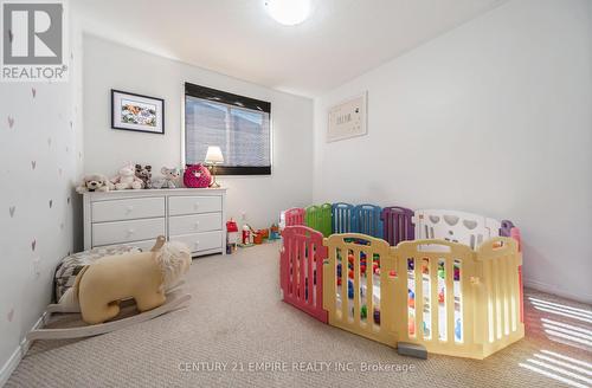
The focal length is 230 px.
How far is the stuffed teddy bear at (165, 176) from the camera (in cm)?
269.1
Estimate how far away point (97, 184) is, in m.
2.084
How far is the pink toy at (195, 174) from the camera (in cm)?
278.3
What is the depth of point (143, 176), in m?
2.580
